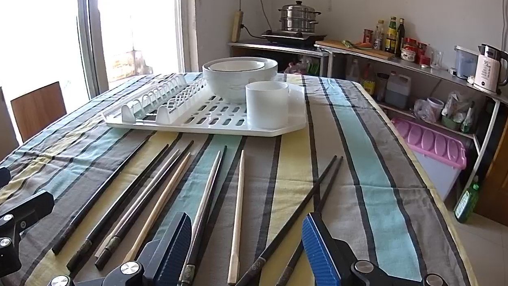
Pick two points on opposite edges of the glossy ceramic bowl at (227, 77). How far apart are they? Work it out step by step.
Physical size ≈ 12.7 cm
Opposite edges: (206, 79), (271, 79)
Apparent size = 271 - 206 = 65 px
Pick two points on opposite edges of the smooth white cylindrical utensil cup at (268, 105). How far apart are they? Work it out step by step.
Physical size ≈ 6.4 cm
Opposite edges: (246, 105), (288, 105)
Apparent size = 288 - 246 = 42 px
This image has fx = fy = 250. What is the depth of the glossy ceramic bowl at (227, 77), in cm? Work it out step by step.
Distance = focal length × physical size / apparent size = 250 × 12.7 / 65 = 48.8 cm
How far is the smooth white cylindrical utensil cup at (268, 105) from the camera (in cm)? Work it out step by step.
Distance = focal length × physical size / apparent size = 250 × 6.4 / 42 = 38.1 cm
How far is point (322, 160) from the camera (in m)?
0.330
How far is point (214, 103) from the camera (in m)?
0.508
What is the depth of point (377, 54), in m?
1.108
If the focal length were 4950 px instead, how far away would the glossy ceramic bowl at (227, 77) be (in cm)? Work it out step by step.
Distance = focal length × physical size / apparent size = 4950 × 12.7 / 65 = 967.2 cm
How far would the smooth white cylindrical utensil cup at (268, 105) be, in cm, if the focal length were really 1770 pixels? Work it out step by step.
Distance = focal length × physical size / apparent size = 1770 × 6.4 / 42 = 269.7 cm
